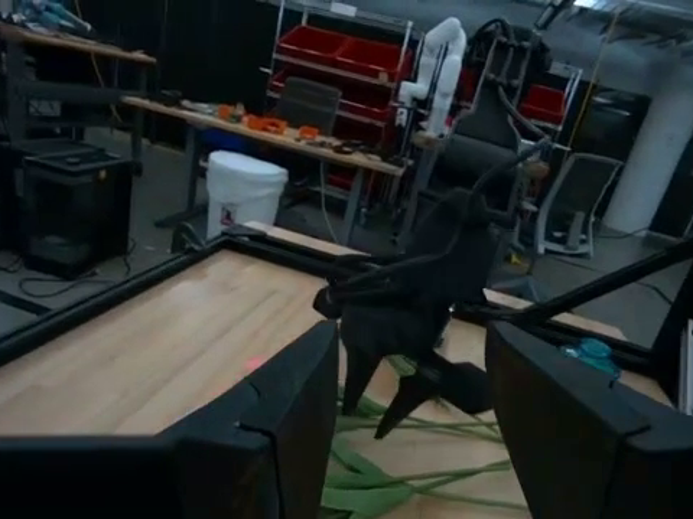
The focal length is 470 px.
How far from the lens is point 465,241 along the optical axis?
12.31 inches

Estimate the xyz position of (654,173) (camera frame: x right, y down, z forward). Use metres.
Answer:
(3.261, -0.910, 4.737)

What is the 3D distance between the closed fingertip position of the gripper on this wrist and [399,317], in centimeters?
23.6

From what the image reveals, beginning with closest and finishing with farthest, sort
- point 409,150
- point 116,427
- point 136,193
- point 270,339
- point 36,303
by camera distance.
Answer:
point 116,427 < point 270,339 < point 36,303 < point 409,150 < point 136,193

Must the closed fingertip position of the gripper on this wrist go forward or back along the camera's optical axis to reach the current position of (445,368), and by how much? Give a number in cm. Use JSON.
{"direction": "forward", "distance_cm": 25.6}

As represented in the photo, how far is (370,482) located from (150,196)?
366.7cm

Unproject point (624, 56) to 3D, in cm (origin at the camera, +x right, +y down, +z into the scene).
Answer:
(274.1, -200.3, 443.8)

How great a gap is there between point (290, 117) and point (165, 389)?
3.419 meters

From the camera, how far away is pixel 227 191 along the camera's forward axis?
8.516 ft

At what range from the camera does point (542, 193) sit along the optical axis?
2882mm

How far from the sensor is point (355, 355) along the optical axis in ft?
1.362

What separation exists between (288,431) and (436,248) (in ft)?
0.878

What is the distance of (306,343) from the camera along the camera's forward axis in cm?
9.1

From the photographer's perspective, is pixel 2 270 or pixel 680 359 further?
pixel 2 270

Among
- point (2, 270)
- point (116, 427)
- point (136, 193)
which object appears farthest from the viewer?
point (136, 193)

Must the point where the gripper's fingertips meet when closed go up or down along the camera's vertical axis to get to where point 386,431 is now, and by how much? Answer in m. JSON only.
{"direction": "down", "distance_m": 0.133}

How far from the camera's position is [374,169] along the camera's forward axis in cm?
272.5

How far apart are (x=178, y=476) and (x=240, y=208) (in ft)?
8.729

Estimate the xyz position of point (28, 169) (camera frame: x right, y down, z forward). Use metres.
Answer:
(-1.399, -0.397, 2.130)

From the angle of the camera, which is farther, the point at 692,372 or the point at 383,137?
the point at 383,137

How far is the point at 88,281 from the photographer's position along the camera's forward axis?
228.8 cm

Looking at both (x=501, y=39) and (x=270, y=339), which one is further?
(x=270, y=339)

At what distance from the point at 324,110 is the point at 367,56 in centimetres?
61.7

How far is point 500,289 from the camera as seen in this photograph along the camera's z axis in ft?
10.268

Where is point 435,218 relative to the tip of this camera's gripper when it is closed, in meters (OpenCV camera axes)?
(0.044, -0.048, 0.210)

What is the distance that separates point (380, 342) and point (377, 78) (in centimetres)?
361.7

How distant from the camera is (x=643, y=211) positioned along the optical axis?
490.1cm
